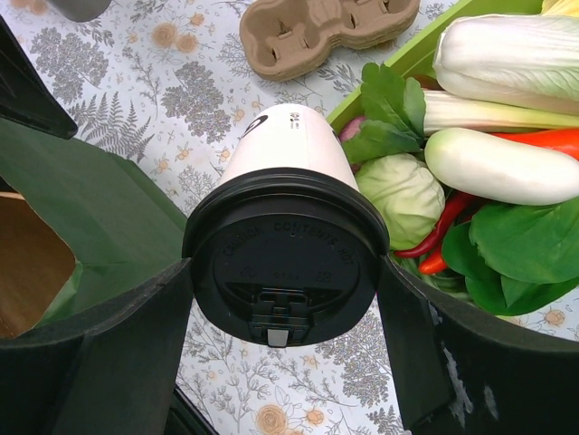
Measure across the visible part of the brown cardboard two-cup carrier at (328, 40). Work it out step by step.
Real span ≈ 18.1 cm
Edges: (241, 40), (389, 40)
Span in pixels = 389 - 241 = 148 px
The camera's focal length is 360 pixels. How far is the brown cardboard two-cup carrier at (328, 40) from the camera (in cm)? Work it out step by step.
Depth = focal length · real span / span in pixels = 360 · 18.1 / 148 = 44.0 cm
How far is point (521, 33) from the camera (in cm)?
29.4
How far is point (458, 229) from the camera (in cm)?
34.0
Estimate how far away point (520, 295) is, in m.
0.311
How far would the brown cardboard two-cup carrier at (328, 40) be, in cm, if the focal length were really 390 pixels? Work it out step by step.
Depth = focal length · real span / span in pixels = 390 · 18.1 / 148 = 47.7 cm
